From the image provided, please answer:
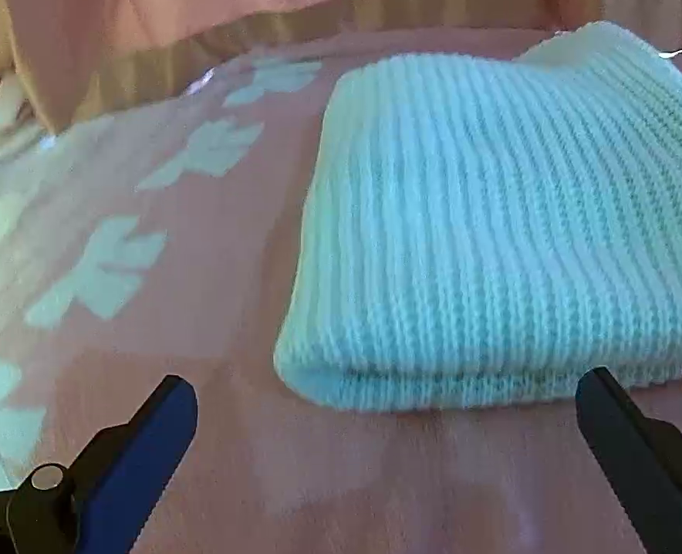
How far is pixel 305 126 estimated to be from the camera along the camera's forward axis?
387mm

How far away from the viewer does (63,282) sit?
31.3cm

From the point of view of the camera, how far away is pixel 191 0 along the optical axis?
0.425 m

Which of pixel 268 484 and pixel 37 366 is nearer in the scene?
pixel 268 484

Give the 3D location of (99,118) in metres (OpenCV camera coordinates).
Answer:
(-0.300, -0.187, 0.508)

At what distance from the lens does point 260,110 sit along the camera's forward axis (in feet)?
1.416

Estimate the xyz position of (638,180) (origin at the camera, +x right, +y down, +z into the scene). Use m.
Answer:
(0.123, -0.038, 0.167)

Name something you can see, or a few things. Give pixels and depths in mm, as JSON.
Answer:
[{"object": "folded white knit garment", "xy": [539, 230], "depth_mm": 174}, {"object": "tan hem", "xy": [397, 7], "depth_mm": 444}, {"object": "pink bedspread", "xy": [385, 546], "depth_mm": 156}]

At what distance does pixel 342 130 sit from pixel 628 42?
184mm

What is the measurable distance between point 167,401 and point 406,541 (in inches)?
4.29

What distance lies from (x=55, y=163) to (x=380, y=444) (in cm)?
49.6

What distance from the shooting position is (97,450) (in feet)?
0.258

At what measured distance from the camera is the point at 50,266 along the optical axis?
0.334m

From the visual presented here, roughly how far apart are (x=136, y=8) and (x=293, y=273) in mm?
385

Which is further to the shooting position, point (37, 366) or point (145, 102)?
point (145, 102)

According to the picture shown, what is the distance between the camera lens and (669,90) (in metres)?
0.182

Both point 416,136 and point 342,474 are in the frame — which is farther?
point 416,136

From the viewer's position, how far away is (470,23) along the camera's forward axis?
443mm
